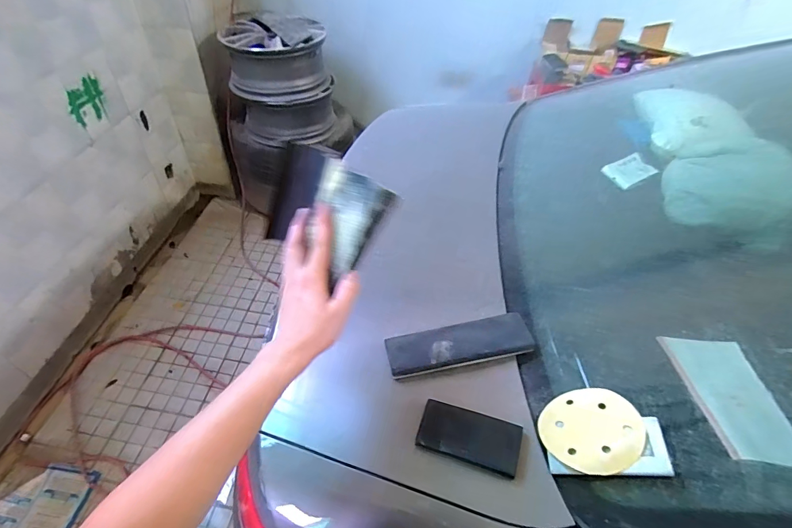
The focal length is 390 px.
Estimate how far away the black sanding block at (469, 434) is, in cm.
55.4
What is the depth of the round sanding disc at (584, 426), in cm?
53.3
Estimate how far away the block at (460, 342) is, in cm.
65.5
